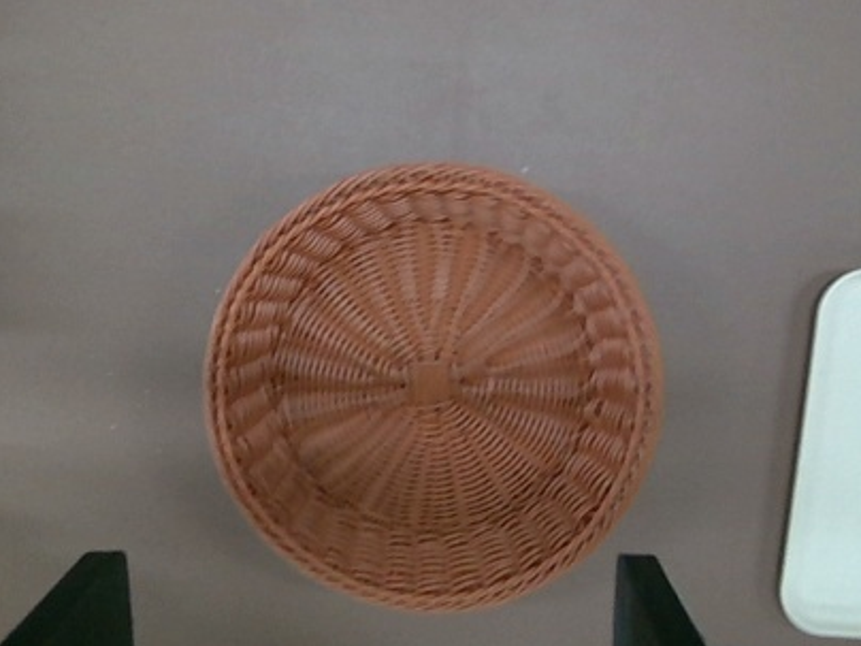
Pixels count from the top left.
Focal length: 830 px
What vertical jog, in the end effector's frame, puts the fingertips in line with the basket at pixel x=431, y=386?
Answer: down 2.9 inches
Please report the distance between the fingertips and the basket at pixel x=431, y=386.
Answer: approx. 16.1 inches
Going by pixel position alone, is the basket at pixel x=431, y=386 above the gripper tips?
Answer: yes
